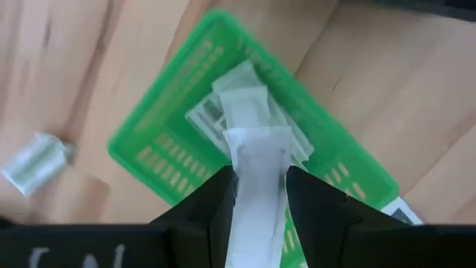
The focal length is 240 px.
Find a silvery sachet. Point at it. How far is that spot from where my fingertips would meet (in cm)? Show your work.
Where the fingertips would meet: at (262, 178), depth ≈ 11.0 cm
Silvery sachet: at (37, 159), depth ≈ 22.2 cm
Forward = object depth - fingertip depth = 22.2 - 11.0 = 11.2 cm
Right of the fingertips ≈ -19.9 cm
Down from the fingertips ≈ 0.3 cm
Straight-line distance = sqrt(forward^2 + right^2 + down^2) = sqrt(11.2^2 + (-19.9)^2 + 0.3^2) = 22.8 cm
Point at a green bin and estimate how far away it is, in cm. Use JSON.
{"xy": [149, 150], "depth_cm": 17.6}
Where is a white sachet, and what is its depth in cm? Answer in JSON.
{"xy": [256, 150], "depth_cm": 10.6}
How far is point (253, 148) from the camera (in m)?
0.106
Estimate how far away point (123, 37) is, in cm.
18.3
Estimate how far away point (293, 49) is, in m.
0.176
